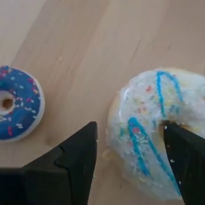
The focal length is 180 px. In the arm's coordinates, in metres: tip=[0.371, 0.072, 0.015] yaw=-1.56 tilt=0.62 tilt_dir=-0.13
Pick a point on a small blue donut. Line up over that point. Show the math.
Small blue donut: at (3, 111)
Where the gripper would land: (128, 133)
Gap right in the image: about -0.077 m
Gap up in the image: about 0.014 m
Image right, in the arm's axes = (cos(yaw), sin(yaw)) = (cos(-1.56), sin(-1.56)) = (0.011, -1.000)
Image up, in the arm's axes = (-sin(yaw), cos(yaw)) = (1.000, 0.011)
Move = gap right * image right + gap up * image up = -0.077 * (0.011, -1.000) + 0.014 * (1.000, 0.011) = (0.013, 0.077) m
Target = tip + move = (0.371, 0.072) + (0.013, 0.077) = (0.384, 0.149) m
Distance to move = sqrt(0.013^2 + 0.077^2) = 0.078 m
Already lined up (within 0.02 m)? 0.078 >= 0.02, so no
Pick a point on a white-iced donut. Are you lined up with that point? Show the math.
White-iced donut: at (191, 105)
Where the gripper would land: (128, 133)
Gap right in the image: about 0.040 m
Gap up in the image: about 0.017 m
Image right, in the arm's axes = (cos(yaw), sin(yaw)) = (cos(-1.56), sin(-1.56)) = (0.011, -1.000)
Image up, in the arm's axes = (-sin(yaw), cos(yaw)) = (1.000, 0.011)
Move = gap right * image right + gap up * image up = 0.040 * (0.011, -1.000) + 0.017 * (1.000, 0.011) = (0.017, -0.040) m
Target = tip + move = (0.371, 0.072) + (0.017, -0.040) = (0.388, 0.032) m
Distance to move = sqrt(0.017^2 + (-0.040)^2) = 0.043 m
Lined up (within 0.02 m)? 0.043 >= 0.02, so no
